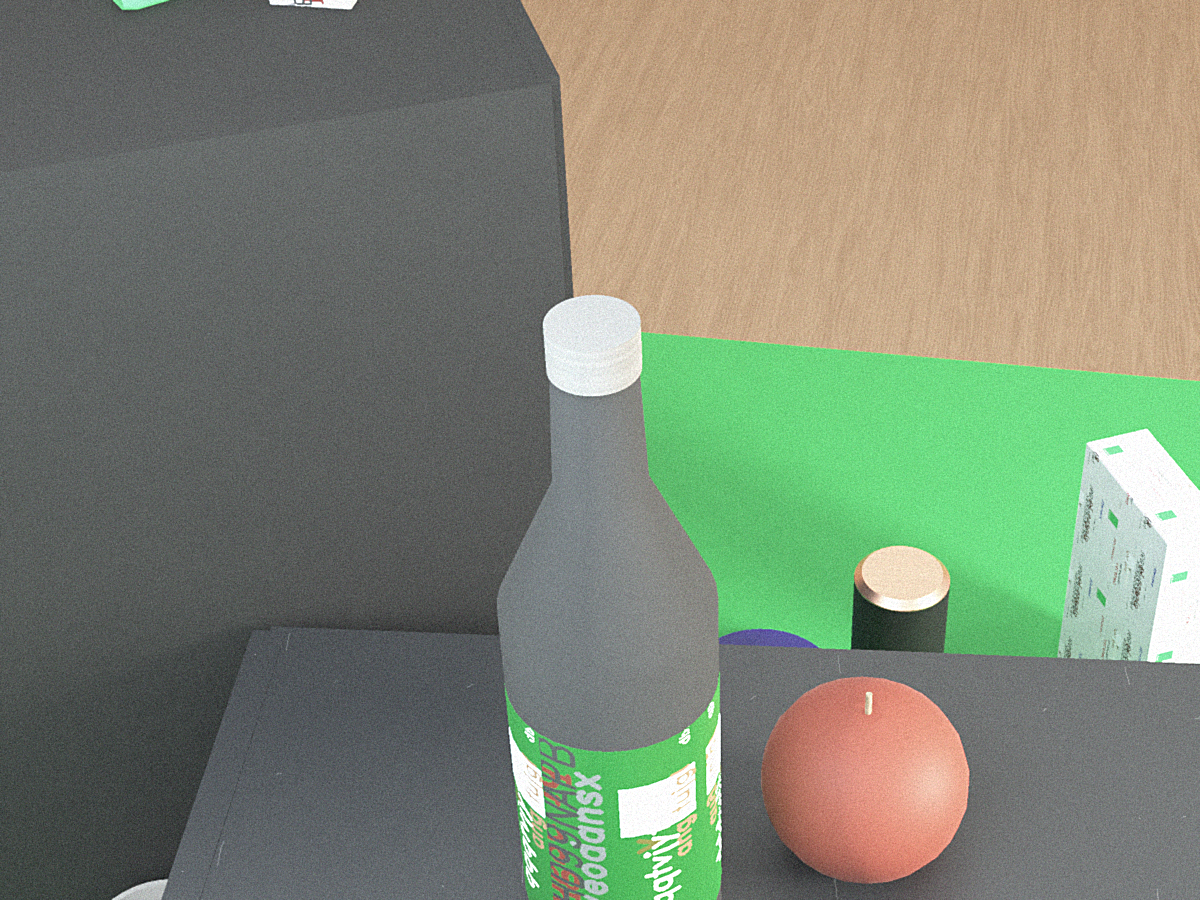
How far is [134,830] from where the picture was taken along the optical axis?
1023 millimetres

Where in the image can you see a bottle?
[610, 645]

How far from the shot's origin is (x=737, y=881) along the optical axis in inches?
32.37

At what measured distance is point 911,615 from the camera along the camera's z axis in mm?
1100

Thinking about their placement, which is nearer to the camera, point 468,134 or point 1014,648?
point 468,134

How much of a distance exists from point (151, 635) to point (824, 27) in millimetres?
3229

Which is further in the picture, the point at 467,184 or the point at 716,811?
the point at 467,184

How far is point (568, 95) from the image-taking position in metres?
3.799

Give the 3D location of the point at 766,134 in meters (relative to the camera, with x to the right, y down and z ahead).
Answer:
(0.304, -0.576, 3.651)

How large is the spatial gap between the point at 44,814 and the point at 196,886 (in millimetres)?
202

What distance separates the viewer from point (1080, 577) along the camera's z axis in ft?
3.890

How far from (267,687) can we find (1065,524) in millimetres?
631

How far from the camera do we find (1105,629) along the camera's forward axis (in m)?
1.167

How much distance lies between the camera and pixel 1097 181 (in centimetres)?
347.4

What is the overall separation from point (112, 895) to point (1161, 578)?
1.916 feet

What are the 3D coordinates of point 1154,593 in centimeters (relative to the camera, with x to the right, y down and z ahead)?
(30.4, 7.9, 109.6)

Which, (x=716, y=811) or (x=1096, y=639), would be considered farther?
(x=1096, y=639)

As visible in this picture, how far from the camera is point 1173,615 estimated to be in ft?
3.623
